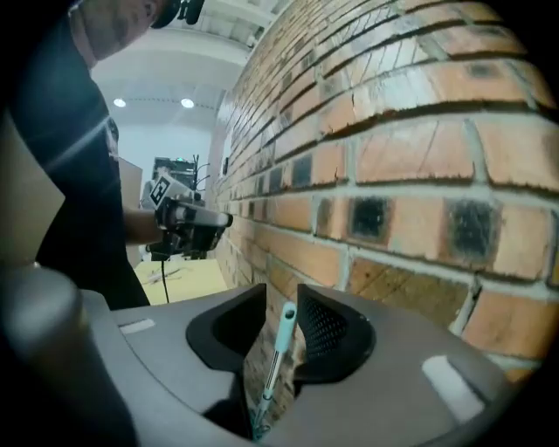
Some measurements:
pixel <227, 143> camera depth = 78.2 cm.
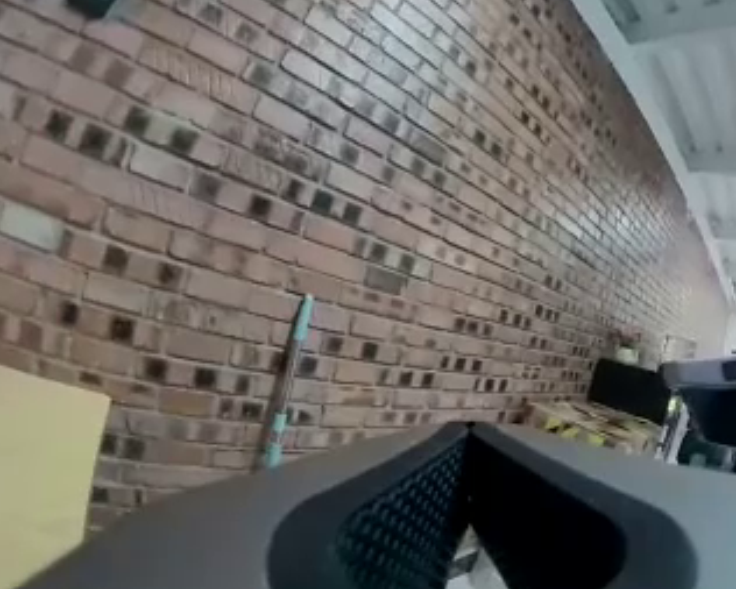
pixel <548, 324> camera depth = 126.9 cm.
